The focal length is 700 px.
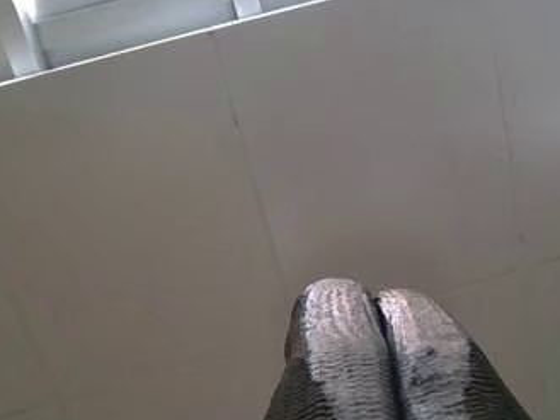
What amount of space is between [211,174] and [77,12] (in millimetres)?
164

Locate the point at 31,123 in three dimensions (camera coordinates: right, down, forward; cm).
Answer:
(-16.0, -5.6, 46.5)

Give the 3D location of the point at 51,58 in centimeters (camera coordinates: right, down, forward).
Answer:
(-16.8, -11.1, 53.1)

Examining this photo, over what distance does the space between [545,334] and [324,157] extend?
0.758 ft

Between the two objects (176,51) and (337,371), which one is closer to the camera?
(337,371)

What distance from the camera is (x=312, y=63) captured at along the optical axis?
470 mm

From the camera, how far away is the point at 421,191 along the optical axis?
496 millimetres

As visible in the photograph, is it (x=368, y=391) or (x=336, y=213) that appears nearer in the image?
(x=368, y=391)

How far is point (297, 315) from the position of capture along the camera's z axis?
0.086 metres

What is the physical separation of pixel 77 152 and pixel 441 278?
0.274 metres

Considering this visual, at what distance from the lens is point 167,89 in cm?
46.6

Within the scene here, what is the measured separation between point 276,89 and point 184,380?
22.3 cm

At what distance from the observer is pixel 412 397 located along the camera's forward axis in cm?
6.6

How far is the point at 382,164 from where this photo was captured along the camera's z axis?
48.8 cm

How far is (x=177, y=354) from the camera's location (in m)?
0.510

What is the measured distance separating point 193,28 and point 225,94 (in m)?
0.091

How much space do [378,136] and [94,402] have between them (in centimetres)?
28.4

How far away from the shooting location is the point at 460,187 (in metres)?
0.498

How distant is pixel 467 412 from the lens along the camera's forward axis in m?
0.062

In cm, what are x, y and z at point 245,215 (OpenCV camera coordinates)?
(-2.3, 0.4, 48.9)

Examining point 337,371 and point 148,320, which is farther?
point 148,320
